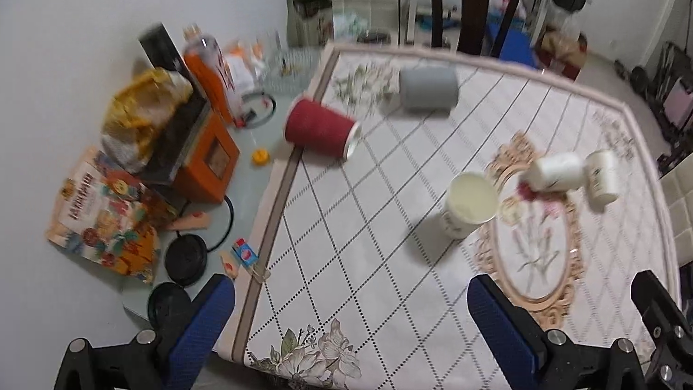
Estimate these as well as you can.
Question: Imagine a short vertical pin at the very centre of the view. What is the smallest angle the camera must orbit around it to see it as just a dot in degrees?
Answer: 29

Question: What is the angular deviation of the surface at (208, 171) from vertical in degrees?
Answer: 0

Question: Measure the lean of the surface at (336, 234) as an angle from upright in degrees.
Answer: 90

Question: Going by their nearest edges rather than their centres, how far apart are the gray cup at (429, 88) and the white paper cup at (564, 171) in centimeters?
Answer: 18

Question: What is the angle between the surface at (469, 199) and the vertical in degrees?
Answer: 85

